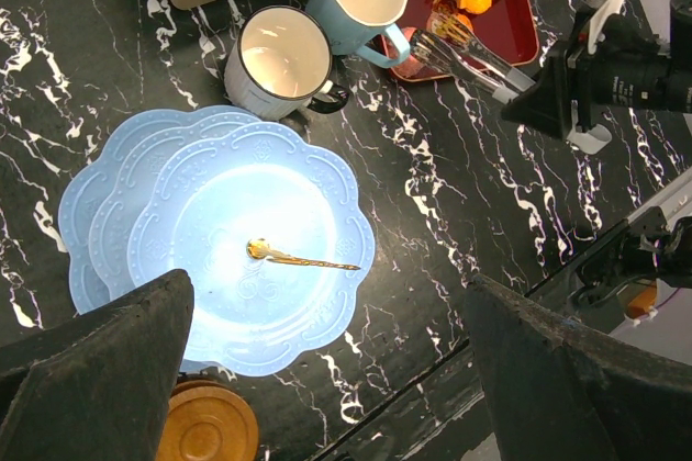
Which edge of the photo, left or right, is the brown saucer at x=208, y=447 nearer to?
Left.
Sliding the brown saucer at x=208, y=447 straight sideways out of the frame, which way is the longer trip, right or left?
Right.
